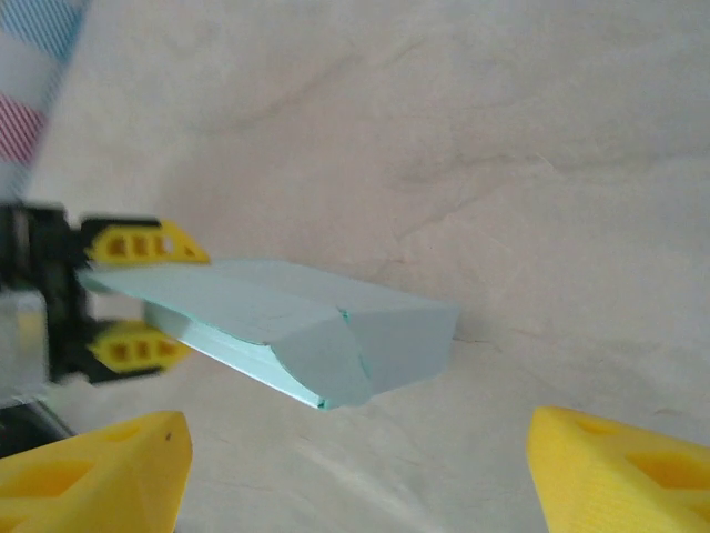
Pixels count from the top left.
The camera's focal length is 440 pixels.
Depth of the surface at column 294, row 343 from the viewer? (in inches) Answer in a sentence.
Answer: It's roughly 5.9 in from the lens.
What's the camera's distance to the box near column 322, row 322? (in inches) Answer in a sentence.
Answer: It's about 6.3 in away.
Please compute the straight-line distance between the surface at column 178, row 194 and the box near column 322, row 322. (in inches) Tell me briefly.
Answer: Looks like 14.0 in.
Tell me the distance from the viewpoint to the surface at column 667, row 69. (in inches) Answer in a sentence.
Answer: It's 9.9 in away.
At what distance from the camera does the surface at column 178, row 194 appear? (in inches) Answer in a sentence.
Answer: The surface at column 178, row 194 sits about 18.0 in away.
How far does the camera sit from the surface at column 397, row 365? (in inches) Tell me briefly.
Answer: About 8.2 in from the camera.
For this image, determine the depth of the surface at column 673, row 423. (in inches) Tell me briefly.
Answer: Looks like 8.7 in.
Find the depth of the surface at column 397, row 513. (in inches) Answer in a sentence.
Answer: I'd say 11.0 in.
